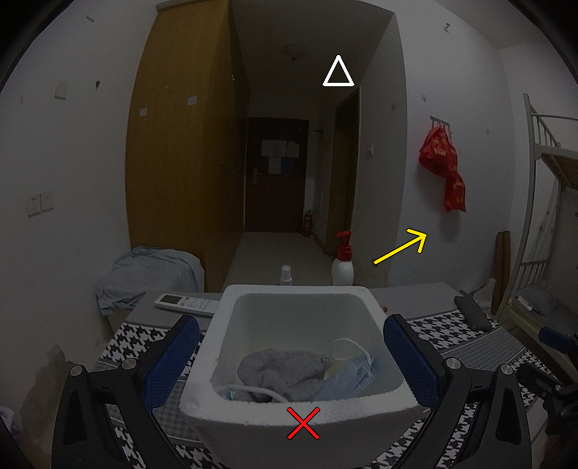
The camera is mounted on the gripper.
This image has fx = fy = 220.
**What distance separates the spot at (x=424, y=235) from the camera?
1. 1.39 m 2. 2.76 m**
1

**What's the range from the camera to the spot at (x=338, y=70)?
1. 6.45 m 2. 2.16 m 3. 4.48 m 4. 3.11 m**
2

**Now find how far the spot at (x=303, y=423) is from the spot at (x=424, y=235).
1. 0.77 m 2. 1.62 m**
2

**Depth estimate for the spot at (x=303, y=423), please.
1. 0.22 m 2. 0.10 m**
2

